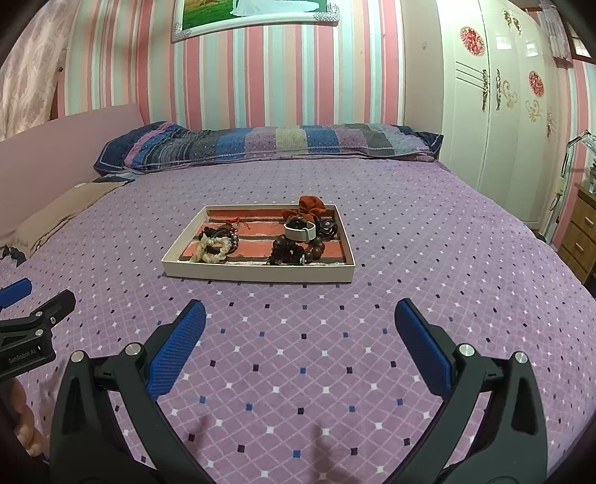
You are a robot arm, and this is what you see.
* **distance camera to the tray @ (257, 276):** 14 inches
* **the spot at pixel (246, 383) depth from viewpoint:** 8 inches
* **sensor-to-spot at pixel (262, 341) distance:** 10 inches
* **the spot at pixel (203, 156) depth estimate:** 45 inches
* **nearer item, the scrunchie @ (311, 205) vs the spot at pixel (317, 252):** the spot at pixel (317, 252)
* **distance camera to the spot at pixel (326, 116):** 64 inches
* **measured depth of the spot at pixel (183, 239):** 18 inches
